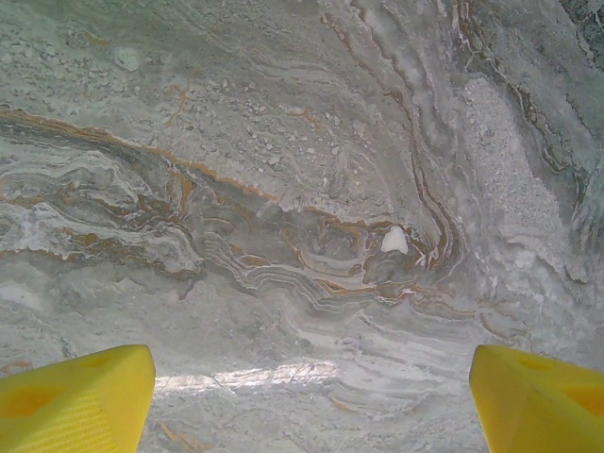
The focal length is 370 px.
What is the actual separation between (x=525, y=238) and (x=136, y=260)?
0.28 metres

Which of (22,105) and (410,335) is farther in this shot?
(410,335)

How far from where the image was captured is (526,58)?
27.1 centimetres

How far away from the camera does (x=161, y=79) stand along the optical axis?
17.4cm

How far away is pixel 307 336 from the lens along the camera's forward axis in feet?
0.73

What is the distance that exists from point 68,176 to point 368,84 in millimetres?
166

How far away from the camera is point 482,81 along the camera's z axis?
25.6 centimetres

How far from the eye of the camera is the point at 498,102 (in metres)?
0.27

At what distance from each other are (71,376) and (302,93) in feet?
0.56

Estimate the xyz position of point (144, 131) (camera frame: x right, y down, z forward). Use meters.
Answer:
(-0.076, -0.045, 0.173)

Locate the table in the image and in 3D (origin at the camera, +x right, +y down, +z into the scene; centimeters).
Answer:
(283, 190), at (-1.3, -2.0, 20.5)

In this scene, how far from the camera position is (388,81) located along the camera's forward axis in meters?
0.23

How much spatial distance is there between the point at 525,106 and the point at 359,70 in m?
0.15

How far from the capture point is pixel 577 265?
1.078 ft

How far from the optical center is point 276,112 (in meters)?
0.20

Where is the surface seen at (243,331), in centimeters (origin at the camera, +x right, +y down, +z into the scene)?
(-3.5, 5.8, 20.6)

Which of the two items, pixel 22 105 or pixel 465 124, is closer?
pixel 22 105

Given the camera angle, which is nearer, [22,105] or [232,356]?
[22,105]
